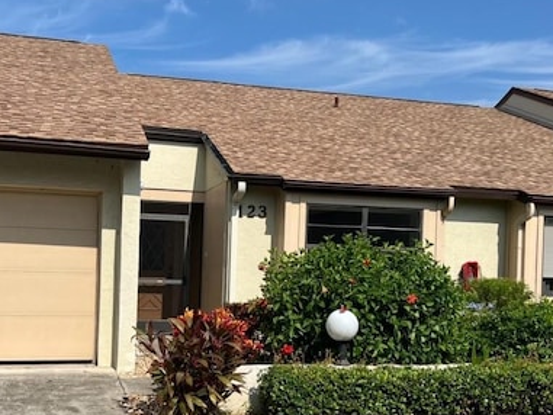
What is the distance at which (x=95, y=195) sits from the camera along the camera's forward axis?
30.2 ft

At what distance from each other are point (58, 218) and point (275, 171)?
365cm

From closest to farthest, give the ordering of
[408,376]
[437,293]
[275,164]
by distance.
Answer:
[408,376], [437,293], [275,164]

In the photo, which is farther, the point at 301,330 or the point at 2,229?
the point at 2,229

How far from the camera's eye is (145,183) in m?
12.3

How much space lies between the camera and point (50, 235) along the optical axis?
29.7 ft

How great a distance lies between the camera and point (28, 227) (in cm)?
897

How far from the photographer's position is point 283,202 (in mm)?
11369

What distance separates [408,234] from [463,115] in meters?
6.90

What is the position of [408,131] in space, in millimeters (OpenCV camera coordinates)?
(2842, -1640, 15306)

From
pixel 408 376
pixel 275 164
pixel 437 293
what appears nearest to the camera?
pixel 408 376

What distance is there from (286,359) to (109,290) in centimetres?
292

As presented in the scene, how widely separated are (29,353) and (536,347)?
624 centimetres

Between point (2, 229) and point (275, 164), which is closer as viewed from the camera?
point (2, 229)

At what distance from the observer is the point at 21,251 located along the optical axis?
29.3 feet

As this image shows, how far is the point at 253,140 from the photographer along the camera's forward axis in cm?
1280

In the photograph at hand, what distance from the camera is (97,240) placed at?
30.2 feet

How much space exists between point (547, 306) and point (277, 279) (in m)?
3.54

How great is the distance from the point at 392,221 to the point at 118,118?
5.04 m

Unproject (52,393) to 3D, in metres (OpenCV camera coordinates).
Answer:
(-2.43, 2.02, 7.43)

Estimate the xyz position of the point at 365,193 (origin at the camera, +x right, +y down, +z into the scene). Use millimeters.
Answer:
(1447, -223, 11569)

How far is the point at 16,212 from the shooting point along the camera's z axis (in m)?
8.93

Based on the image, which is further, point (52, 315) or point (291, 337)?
point (52, 315)
